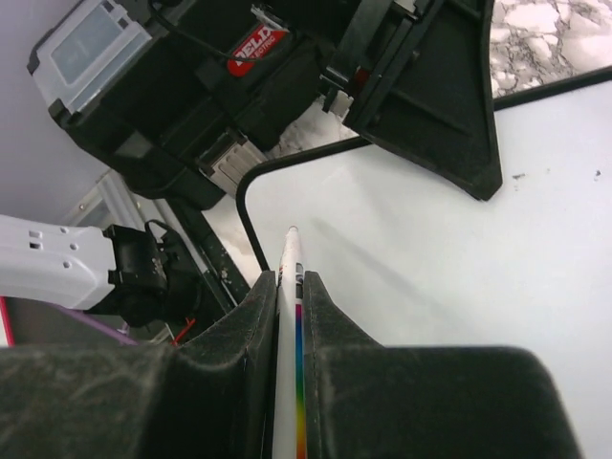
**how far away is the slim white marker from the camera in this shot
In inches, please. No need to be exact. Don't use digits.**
six inches

